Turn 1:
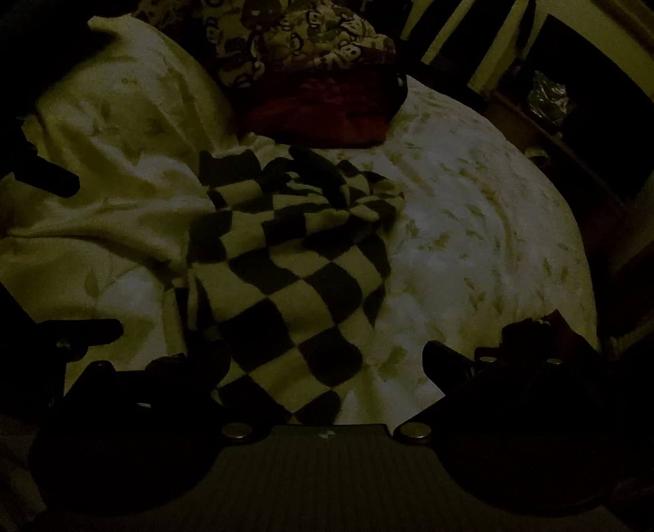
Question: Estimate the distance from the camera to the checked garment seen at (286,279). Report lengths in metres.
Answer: I'd estimate 0.264 m.

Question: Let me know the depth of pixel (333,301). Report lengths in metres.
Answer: 0.276 m.

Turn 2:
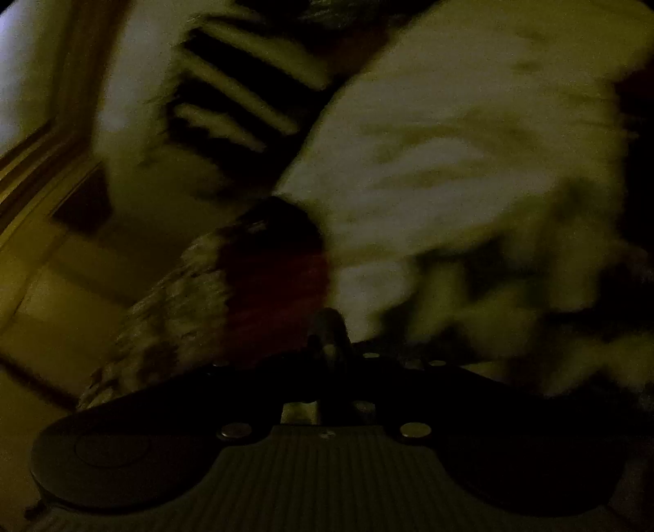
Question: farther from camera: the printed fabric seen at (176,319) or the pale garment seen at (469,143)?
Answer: My answer is the printed fabric.

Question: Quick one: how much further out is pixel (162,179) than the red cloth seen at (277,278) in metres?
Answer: About 1.546 m.

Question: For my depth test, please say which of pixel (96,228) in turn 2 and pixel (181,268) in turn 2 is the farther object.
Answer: That's pixel (96,228) in turn 2.

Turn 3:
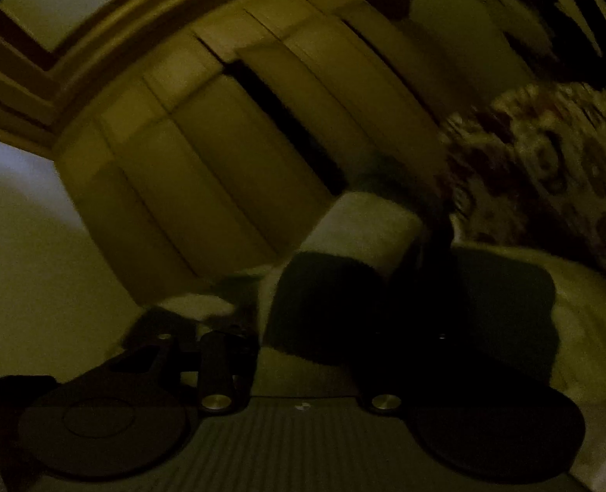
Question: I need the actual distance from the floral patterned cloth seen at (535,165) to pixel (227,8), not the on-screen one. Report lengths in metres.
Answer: Roughly 2.039 m.

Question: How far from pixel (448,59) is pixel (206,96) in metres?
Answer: About 2.214 m.

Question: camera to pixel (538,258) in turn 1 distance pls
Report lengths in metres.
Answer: It's roughly 0.492 m from the lens.

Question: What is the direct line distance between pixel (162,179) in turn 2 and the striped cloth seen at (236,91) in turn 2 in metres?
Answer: I'd say 1.023 m.

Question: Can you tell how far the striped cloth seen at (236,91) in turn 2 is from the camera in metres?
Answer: Roughly 1.553 m.

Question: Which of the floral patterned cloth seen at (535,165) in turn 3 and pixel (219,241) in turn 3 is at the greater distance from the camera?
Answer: Probably pixel (219,241) in turn 3.

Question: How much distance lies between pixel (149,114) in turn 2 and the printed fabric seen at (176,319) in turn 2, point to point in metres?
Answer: About 2.133 m.

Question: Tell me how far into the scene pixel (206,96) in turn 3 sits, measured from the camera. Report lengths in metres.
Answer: Roughly 1.409 m from the viewpoint.

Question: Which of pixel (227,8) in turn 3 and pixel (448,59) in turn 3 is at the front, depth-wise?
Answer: Pixel (227,8) in turn 3.

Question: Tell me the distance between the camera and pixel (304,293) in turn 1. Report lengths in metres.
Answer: The depth is 0.260 m.

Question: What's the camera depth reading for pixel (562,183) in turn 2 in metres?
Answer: Pixel (562,183) in turn 2 sits about 0.178 m away.

